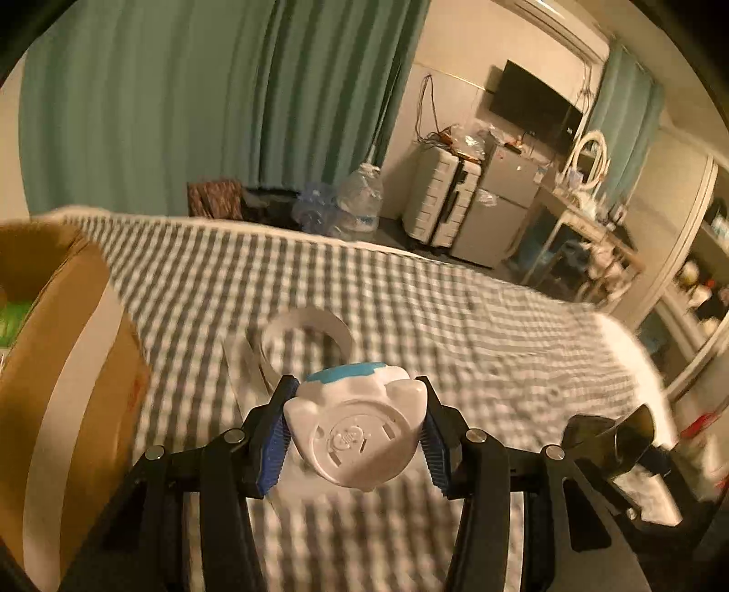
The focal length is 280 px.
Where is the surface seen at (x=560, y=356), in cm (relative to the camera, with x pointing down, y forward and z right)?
(6.5, 32.3, 30.1)

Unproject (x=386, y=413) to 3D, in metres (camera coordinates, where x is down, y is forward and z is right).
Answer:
(0.034, 0.090, 0.011)

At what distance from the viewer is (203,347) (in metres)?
0.23

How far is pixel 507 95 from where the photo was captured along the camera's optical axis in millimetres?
1167

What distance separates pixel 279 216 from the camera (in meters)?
1.45

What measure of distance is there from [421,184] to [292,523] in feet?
5.43

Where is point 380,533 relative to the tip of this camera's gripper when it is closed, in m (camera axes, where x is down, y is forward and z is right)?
(0.128, 0.028, 0.020)

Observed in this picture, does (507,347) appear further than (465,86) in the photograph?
No

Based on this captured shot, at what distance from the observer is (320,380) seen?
0.10 m

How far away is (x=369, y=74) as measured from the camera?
1.26 metres

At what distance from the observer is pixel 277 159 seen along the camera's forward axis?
1.65 meters

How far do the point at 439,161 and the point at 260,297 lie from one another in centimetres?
135.6

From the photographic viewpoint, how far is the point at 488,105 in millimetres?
1277

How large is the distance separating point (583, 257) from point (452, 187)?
904mm

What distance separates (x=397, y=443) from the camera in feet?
0.29

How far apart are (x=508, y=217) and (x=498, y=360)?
1521 mm

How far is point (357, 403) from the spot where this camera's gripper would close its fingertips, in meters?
0.04

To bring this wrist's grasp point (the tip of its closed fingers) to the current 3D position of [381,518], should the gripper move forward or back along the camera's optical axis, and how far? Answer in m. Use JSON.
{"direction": "forward", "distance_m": 0.037}

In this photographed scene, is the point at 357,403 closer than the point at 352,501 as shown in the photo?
Yes

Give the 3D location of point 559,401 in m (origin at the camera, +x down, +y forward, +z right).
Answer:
(0.109, 0.260, 0.250)

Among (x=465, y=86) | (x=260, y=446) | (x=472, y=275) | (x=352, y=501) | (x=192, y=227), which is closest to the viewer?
(x=260, y=446)

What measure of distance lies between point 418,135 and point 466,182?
0.49 metres

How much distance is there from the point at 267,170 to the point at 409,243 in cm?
108.4

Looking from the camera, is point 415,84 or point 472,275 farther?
point 415,84

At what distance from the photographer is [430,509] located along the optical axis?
176 mm

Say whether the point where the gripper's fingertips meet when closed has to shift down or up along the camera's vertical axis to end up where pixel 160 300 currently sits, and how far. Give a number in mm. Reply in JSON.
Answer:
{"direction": "up", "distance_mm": 46}

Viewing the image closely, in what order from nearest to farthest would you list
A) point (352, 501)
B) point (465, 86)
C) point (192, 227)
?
point (352, 501) < point (192, 227) < point (465, 86)
